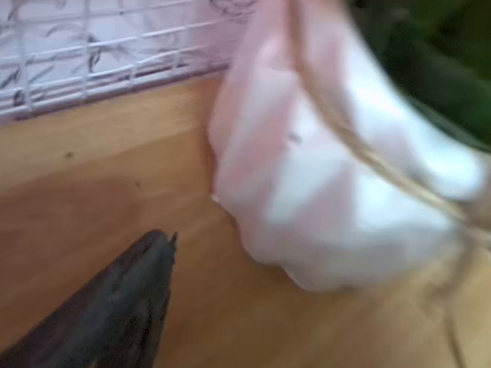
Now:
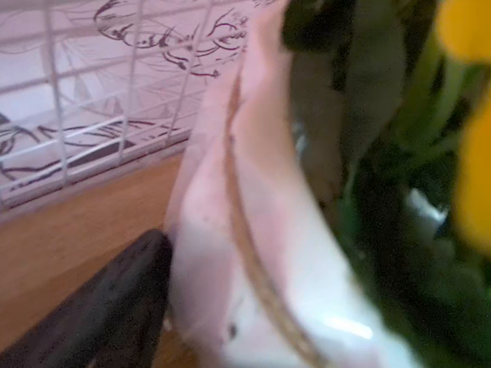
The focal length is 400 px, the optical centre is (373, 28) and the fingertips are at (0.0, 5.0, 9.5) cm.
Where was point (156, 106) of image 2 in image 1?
[203, 42]
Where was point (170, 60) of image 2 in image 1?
[216, 7]
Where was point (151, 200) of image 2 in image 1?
[198, 104]
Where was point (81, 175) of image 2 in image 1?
[142, 85]
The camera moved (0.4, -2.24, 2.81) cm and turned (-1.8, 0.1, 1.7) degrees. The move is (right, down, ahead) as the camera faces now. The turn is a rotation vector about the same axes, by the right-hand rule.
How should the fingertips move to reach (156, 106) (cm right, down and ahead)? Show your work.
Same point in image 1: (203, 42)
Lens distortion: small
Without the rotation = (203, 42) rotated by (1.8, -0.1, -1.7) degrees = (203, 34)
Shift in y = 34 − 106 = -72 px
Pixels from centre = 34 − 28 = 6 px
Depth = (focal length × move down − pixels from centre × move ahead) ÷ shift = (400 × (-2.24) − 6 × 2.81) ÷ (-72) = (-896 − 16.86) ÷ (-72) = -912.86 ÷ (-72) = 12.7 cm
Right of the camera ≈ -6.9 cm
Down from the camera ≈ 2.3 cm
From the fingertips = (right, down, depth) − fingertips = (-6.9, 2.3, 12.7) − (0.0, 5.0, 9.5) = (-6.9, -2.7, 3.2) cm
Between the fingers? no
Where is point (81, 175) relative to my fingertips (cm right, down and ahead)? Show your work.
Same point in image 1: (142, 85)
Lens distortion: small
Without the rotation = (142, 85) rotated by (1.8, -0.1, -1.7) degrees = (144, 79)
Shift in y = 79 − 175 = -96 px
Pixels from centre = 79 − 28 = 51 px
Depth = (focal length × move down − pixels from centre × move ahead) ÷ shift = (400 × (-2.24) − 51 × 2.81) ÷ (-96) = (-896 − 143.31) ÷ (-96) = -1039.31 ÷ (-96) = 10.8 cm
Right of the camera ≈ -7.9 cm
Down from the camera ≈ 3.7 cm
From the fingertips = (right, down, depth) − fingertips = (-7.9, 3.7, 10.8) − (0.0, 5.0, 9.5) = (-7.9, -1.3, 1.3) cm
Between the fingers? no
